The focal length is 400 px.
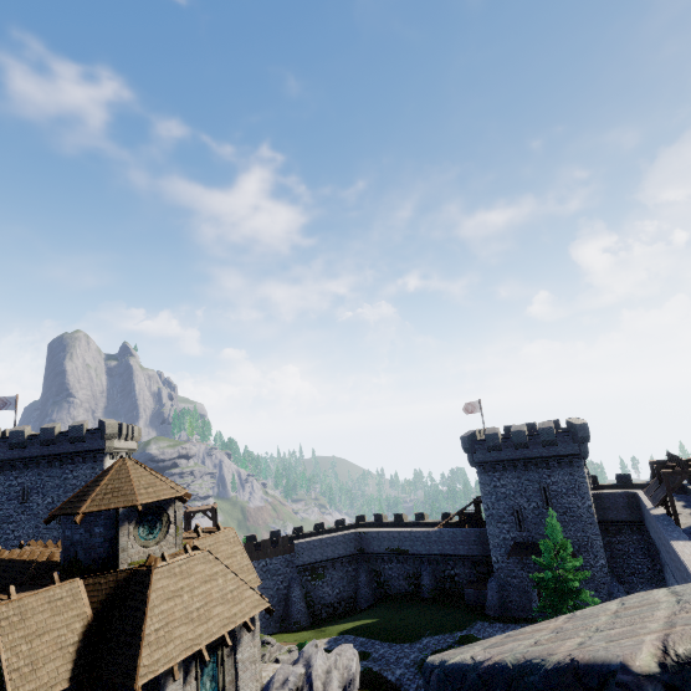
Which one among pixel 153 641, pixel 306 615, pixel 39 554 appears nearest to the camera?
pixel 153 641

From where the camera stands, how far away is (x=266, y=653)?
28558 mm

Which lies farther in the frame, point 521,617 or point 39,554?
point 521,617

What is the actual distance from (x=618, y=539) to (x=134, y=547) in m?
40.0

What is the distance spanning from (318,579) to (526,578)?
78.5 ft

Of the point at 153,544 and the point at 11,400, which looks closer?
the point at 153,544

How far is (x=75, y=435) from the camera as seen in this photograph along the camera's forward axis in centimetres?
4168

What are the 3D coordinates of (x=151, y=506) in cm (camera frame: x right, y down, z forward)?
(-1001, 844, 2088)

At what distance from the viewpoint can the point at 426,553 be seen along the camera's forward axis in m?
44.5

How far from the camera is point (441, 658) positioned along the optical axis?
1.64 metres

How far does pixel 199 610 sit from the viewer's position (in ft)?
58.3

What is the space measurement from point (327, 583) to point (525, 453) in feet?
93.8

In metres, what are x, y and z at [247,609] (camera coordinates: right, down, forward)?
(-4.69, 12.97, 19.28)

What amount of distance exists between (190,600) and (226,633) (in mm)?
2219

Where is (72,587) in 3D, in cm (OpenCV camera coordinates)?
(-1182, 1061, 1760)

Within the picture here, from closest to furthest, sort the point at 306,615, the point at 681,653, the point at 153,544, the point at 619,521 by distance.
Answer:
the point at 681,653
the point at 153,544
the point at 619,521
the point at 306,615

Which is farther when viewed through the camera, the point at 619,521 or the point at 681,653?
the point at 619,521

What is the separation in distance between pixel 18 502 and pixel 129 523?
30307 millimetres

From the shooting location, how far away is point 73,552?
62.4ft

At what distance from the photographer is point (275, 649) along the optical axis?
3006 cm

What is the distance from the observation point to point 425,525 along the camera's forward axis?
49015 millimetres

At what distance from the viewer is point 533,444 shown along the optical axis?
37.3m

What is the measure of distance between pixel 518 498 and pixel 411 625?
618 inches
